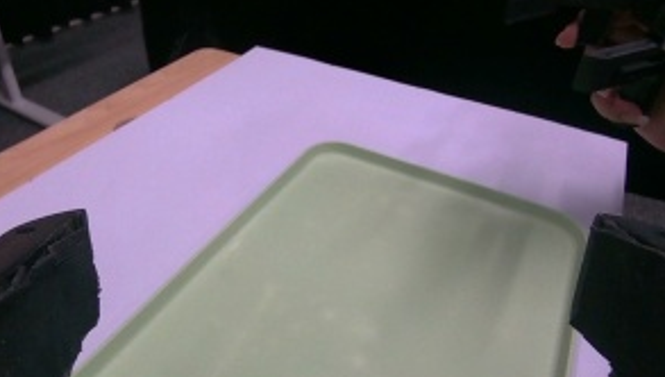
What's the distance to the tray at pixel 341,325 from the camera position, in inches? The tray at pixel 341,325 sits about 13.6 inches away.
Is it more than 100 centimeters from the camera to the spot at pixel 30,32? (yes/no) Yes
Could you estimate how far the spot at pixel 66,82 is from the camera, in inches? 77.9 inches or so.
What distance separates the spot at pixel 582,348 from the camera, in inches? It's roughly 13.7 inches from the lens.
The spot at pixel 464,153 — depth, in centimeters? 54.9 centimeters.
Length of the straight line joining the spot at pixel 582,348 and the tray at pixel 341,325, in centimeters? Straight line: 16.5 centimeters.
